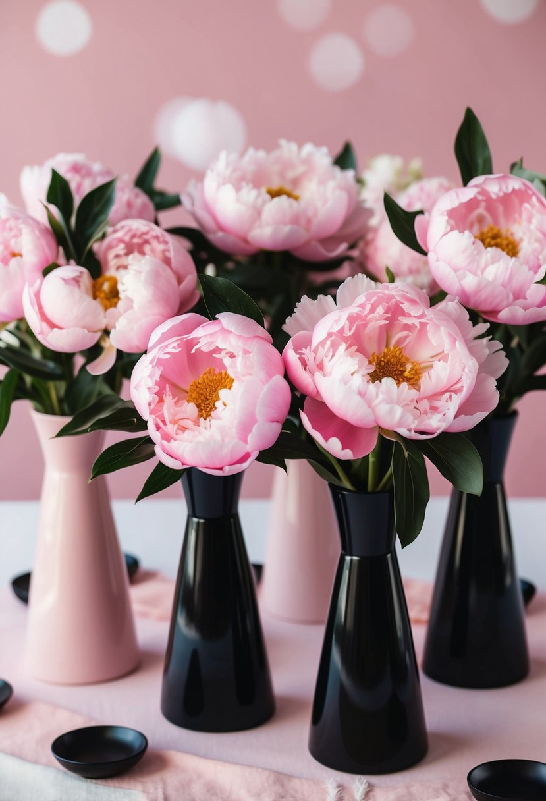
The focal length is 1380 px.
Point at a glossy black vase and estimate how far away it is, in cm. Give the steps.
Pixel: (367, 651)
Opposite edges: (364, 493), (369, 771)
Size in pixels = sqrt((369 - 364)^2 + (771 - 493)^2) = 278 px
Real size ≈ 20.1 cm
Depth = focal length * real size / size in pixels = 1380 * 20.1 / 278 = 99.8 cm
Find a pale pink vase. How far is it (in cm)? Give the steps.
Pixel: (76, 570)
Opposite edges: (66, 419), (85, 683)
Size in pixels = sqrt((85 - 66)^2 + (683 - 419)^2) = 265 px
Real size ≈ 21.9 cm
Depth = focal length * real size / size in pixels = 1380 * 21.9 / 265 = 114.0 cm
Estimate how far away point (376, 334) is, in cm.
92.0
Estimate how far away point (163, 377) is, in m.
0.929
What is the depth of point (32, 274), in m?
1.055
